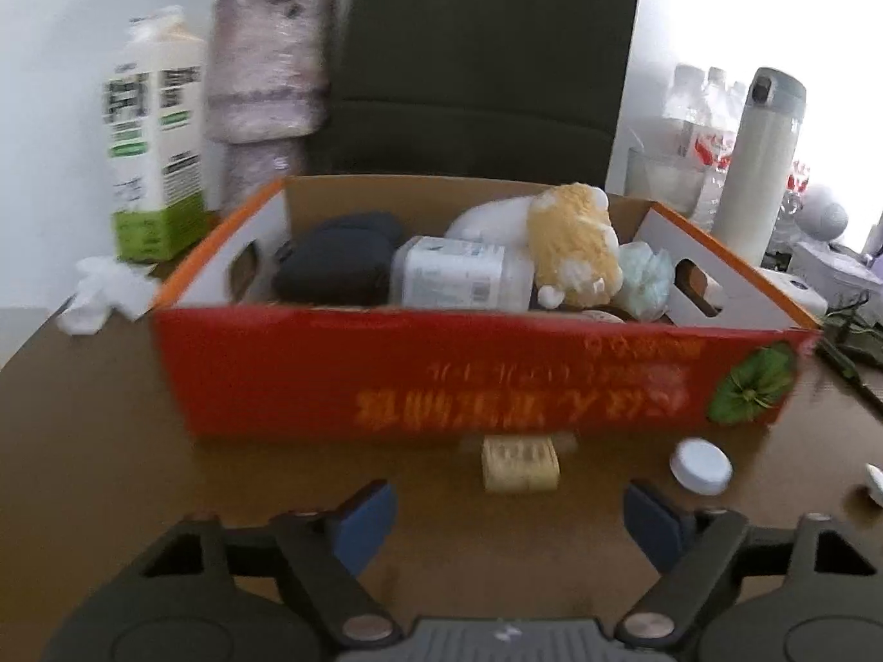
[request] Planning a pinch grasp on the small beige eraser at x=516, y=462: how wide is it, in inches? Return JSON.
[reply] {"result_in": 1.3}
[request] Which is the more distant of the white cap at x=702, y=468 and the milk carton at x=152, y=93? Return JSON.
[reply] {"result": "milk carton"}
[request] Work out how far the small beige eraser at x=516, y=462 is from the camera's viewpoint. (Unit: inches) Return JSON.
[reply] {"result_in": 8.1}
